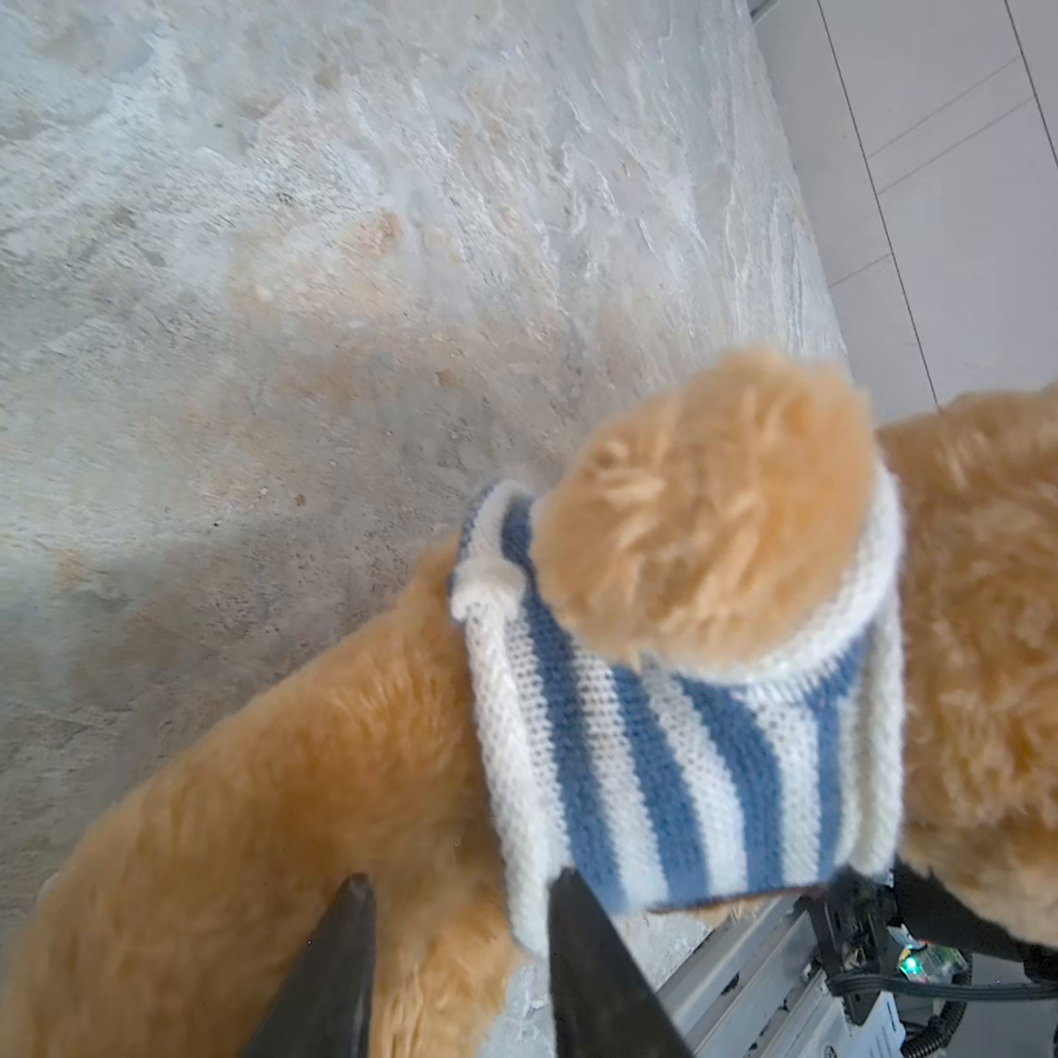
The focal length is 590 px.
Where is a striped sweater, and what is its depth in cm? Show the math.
Pixel: (704, 787)
Edge pixels: (476, 719), (903, 702)
Size in pixels = √((903 − 476)² + (719 − 702)²) = 427 px
Actual size ≈ 6.9 cm
Depth = focal length × actual size ÷ size in pixels = 590 × 6.9 ÷ 427 = 9.5 cm
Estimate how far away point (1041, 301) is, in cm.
53.5
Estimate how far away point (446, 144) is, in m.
0.282
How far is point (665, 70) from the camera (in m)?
0.457
